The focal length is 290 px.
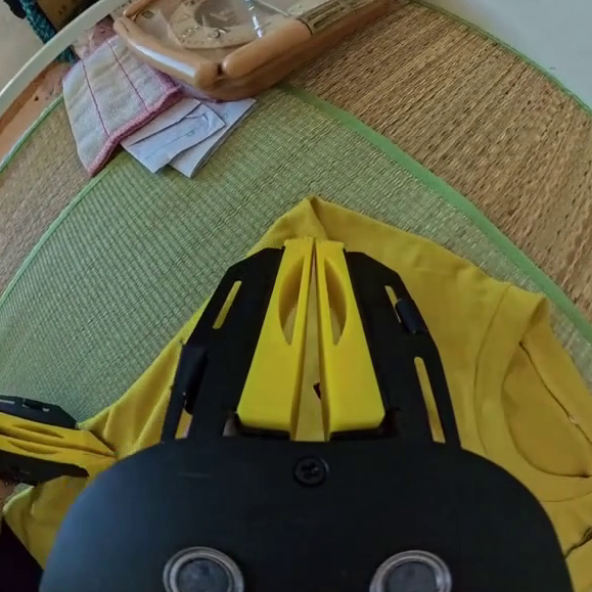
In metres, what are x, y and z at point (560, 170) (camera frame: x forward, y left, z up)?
(0.218, -0.304, 0.131)

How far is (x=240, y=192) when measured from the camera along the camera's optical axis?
27.4cm

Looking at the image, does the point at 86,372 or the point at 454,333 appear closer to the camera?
the point at 454,333

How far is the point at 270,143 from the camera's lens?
27.7 centimetres

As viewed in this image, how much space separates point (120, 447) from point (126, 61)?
22.07 inches

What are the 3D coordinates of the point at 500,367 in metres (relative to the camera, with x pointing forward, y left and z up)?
(0.199, -0.167, -0.065)

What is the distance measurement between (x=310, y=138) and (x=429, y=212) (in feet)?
0.475

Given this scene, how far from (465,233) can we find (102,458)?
0.412m

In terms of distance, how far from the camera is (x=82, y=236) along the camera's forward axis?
11.86 inches

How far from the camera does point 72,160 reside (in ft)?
1.091

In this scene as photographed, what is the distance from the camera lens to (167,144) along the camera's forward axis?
0.289 meters

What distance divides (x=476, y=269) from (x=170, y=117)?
0.393 metres

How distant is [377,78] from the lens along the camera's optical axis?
269mm

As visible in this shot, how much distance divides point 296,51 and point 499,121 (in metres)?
0.249

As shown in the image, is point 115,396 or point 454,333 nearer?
point 454,333

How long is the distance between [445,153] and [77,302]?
448 mm

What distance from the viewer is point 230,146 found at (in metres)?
0.285

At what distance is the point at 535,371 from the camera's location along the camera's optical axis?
19.8cm

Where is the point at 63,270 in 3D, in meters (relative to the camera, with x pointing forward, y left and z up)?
(0.298, 0.298, 0.021)

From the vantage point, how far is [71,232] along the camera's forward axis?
1.004 feet

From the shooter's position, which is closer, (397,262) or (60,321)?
(397,262)
